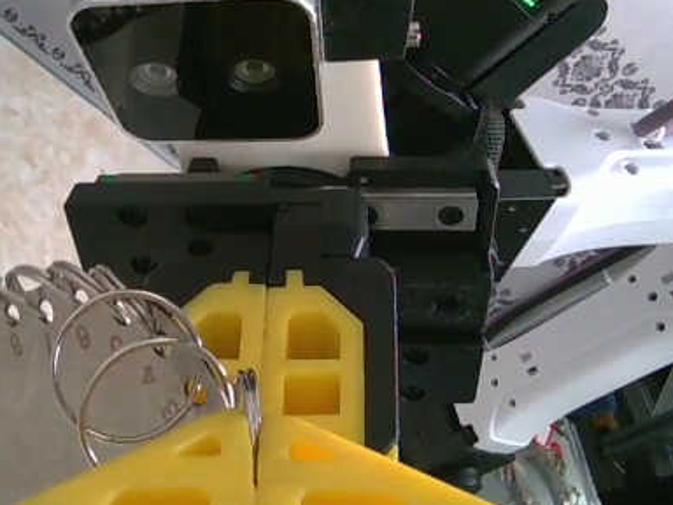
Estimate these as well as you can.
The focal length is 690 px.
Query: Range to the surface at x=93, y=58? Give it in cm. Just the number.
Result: 11.7
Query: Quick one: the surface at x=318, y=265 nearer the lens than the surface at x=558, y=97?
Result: Yep.
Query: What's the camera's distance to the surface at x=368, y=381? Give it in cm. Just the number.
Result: 13.1
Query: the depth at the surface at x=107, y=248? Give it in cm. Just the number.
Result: 16.1
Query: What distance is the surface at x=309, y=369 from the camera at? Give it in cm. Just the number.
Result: 13.2
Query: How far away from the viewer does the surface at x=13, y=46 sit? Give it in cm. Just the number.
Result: 56.8
